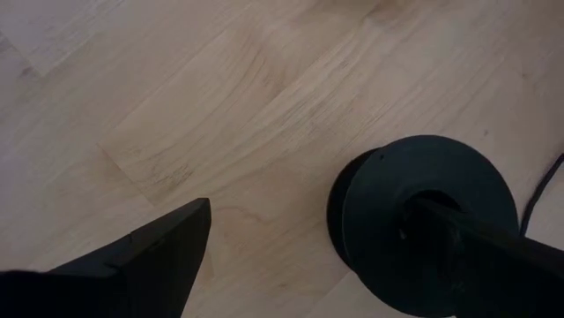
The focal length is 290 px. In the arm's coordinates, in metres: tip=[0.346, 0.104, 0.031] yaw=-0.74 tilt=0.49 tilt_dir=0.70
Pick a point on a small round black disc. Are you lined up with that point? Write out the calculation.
Small round black disc: pixel (376, 212)
Spot straight below the gripper: (299, 209)
Gap right in the image ≈ 0.026 m
Gap up in the image ≈ 0.000 m
Image right, in the arm's axes = (cos(yaw), sin(yaw)) = (cos(-0.74), sin(-0.74)) = (0.738, -0.674)
Image up, in the arm's axes = (-sin(yaw), cos(yaw)) = (0.674, 0.738)
Move = gap right × image right + gap up × image up = 0.026 × (0.738, -0.674) + 0.000 × (0.674, 0.738) = (0.019, -0.018) m
New position = tip + move = (0.346, 0.104) + (0.019, -0.018) = (0.365, 0.086) m
Distance to move = √(0.019² + (-0.018)²) = 0.026 m
Lined up (within 0.02 m)? 0.026 ≥ 0.02, so no
